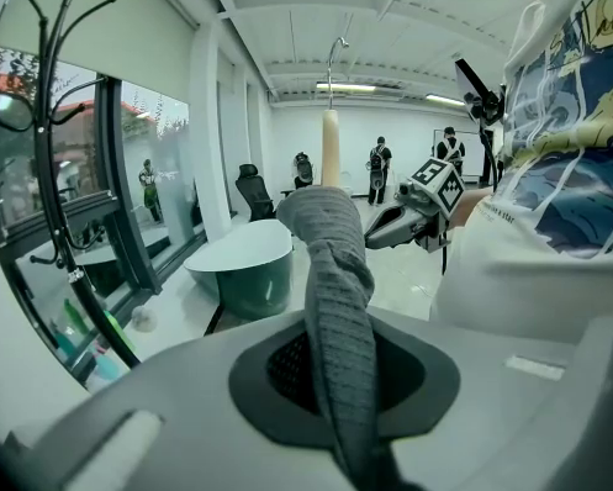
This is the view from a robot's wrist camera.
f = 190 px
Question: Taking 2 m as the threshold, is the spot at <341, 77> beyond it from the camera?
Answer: Yes

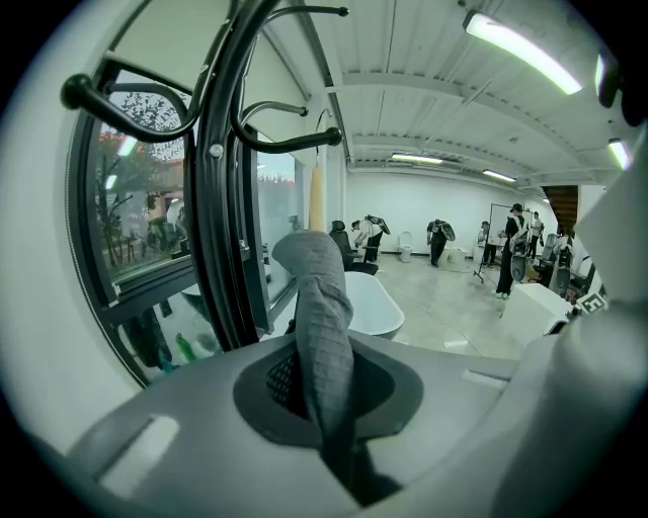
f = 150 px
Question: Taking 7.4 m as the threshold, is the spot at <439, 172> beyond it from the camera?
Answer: No

